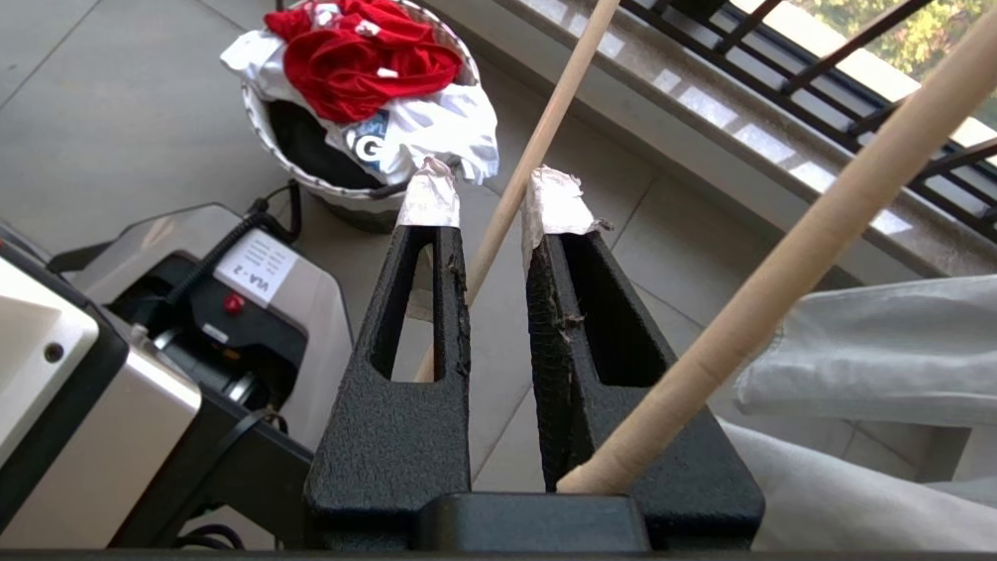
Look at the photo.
**Question:** What does the white label at 260,260 measure across? Roughly is fine.
**Answer:** 10 centimetres.

